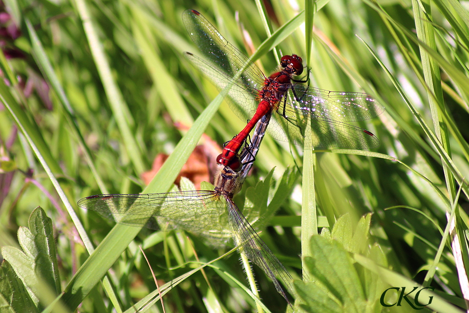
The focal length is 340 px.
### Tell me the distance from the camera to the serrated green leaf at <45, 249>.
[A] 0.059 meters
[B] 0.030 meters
[A] 0.059 meters

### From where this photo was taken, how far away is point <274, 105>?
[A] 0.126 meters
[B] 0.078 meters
[B] 0.078 meters

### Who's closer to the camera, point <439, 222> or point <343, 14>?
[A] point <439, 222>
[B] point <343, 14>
[A] point <439, 222>

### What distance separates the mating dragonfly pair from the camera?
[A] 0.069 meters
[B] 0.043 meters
[A] 0.069 meters

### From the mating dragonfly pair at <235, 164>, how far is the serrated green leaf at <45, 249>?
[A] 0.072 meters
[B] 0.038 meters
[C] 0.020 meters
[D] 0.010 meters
[B] 0.038 meters

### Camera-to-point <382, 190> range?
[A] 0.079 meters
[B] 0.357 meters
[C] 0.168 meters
[A] 0.079 meters

